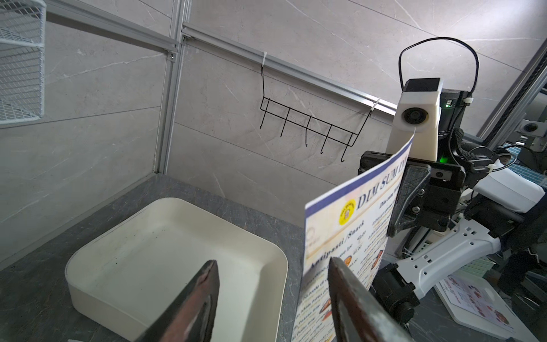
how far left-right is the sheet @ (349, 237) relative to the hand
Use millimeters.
Roughly 43mm right.

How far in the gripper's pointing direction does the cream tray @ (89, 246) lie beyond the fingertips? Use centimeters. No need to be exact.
18cm forward.

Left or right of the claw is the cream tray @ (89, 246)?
Left for the cream tray @ (89, 246).

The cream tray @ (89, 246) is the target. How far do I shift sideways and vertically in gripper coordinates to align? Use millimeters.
It's 325mm left and 188mm down.

